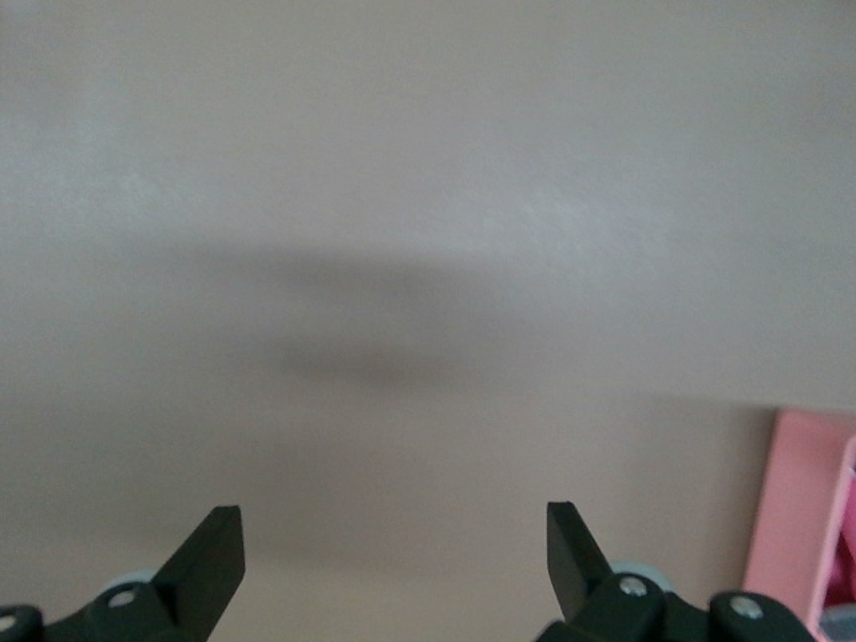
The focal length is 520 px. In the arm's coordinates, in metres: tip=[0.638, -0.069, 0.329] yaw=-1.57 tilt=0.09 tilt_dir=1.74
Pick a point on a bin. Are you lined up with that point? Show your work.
Bin: at (803, 522)
Spot straight below the gripper: (446, 341)
Error right in the image: about 0.293 m
Error up in the image: about -0.136 m
Image right, in the arm's axes = (cos(yaw), sin(yaw)) = (cos(-1.57), sin(-1.57)) = (0.001, -1.000)
Image up, in the arm's axes = (-sin(yaw), cos(yaw)) = (1.000, 0.001)
Move = error right * image right + error up * image up = 0.293 * (0.001, -1.000) + (-0.136) * (1.000, 0.001) = (-0.136, -0.293) m
Goal = tip + move = (0.638, -0.069) + (-0.136, -0.293) = (0.502, -0.362) m
Length of the move = sqrt((-0.136)^2 + (-0.293)^2) = 0.323 m
Lined up (within 0.02 m)? 0.323 >= 0.02, so no
